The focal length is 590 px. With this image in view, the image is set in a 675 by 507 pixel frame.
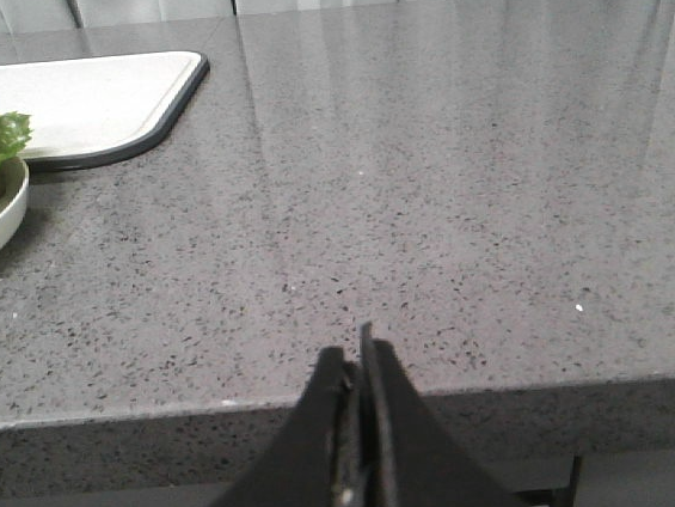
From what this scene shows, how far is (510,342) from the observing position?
211 millimetres

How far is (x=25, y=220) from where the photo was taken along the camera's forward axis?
320mm

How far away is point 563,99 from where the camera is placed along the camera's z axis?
40.1 centimetres

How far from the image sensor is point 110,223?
0.310m

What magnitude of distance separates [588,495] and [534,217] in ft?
0.397

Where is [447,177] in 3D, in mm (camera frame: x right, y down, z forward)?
(60, -42, 320)

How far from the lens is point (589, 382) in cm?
19.4

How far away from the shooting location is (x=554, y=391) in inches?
7.69

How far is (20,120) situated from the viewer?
0.322 meters

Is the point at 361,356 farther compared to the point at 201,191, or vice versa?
the point at 201,191

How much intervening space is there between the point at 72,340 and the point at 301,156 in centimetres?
17.7

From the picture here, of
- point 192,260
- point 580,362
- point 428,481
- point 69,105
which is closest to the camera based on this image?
point 428,481

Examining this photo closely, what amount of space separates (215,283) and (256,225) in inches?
1.92

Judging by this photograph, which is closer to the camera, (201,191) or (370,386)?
(370,386)

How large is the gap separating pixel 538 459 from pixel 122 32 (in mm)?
671

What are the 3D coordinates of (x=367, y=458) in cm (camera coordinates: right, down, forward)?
(0.5, 3.3, 9.8)

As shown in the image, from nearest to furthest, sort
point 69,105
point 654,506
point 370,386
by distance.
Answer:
point 370,386 → point 654,506 → point 69,105

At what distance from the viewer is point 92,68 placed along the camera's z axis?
1.777 feet

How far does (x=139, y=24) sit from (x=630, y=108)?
0.589m

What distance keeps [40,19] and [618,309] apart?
0.760 metres

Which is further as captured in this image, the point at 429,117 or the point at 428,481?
the point at 429,117

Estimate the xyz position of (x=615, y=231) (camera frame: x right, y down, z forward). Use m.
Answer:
(0.125, -0.010, 0.264)

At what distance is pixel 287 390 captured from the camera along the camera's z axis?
0.661 feet
